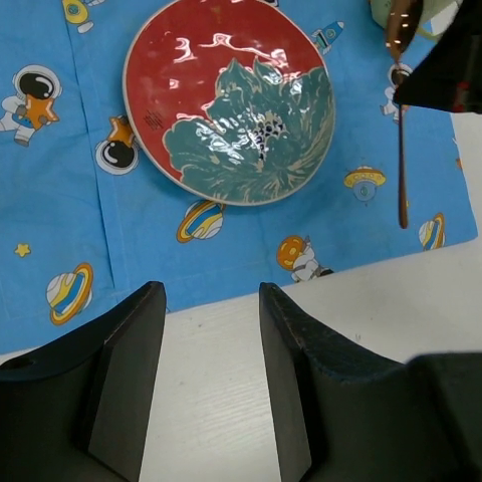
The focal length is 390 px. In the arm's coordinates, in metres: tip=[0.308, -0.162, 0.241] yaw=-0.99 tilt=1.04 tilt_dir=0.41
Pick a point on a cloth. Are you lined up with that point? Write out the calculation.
Cloth: at (64, 218)
Going straight down, the gripper lands at: (150, 293)
Gap right in the image: about -0.077 m
Gap up in the image: about 0.066 m
Image right, in the arm's axes = (cos(yaw), sin(yaw)) = (cos(-0.99), sin(-0.99)) = (0.549, -0.836)
Image up, in the arm's axes = (-sin(yaw), cos(yaw)) = (0.836, 0.549)
Move = gap right * image right + gap up * image up = -0.077 * (0.549, -0.836) + 0.066 * (0.836, 0.549) = (0.013, 0.101) m
Target = tip + move = (0.308, -0.162) + (0.013, 0.101) = (0.321, -0.061) m
Distance to move = sqrt(0.013^2 + 0.101^2) = 0.102 m
Lined up (within 0.02 m)? 0.102 >= 0.02, so no
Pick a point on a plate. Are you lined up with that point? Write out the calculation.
Plate: at (229, 92)
Going straight down, the gripper lands at: (150, 293)
Gap right in the image: about 0.074 m
Gap up in the image: about 0.202 m
Image right, in the arm's axes = (cos(yaw), sin(yaw)) = (cos(-0.99), sin(-0.99)) = (0.549, -0.836)
Image up, in the arm's axes = (-sin(yaw), cos(yaw)) = (0.836, 0.549)
Move = gap right * image right + gap up * image up = 0.074 * (0.549, -0.836) + 0.202 * (0.836, 0.549) = (0.209, 0.049) m
Target = tip + move = (0.308, -0.162) + (0.209, 0.049) = (0.517, -0.113) m
Distance to move = sqrt(0.209^2 + 0.049^2) = 0.215 m
Lined up (within 0.02 m)? 0.215 >= 0.02, so no
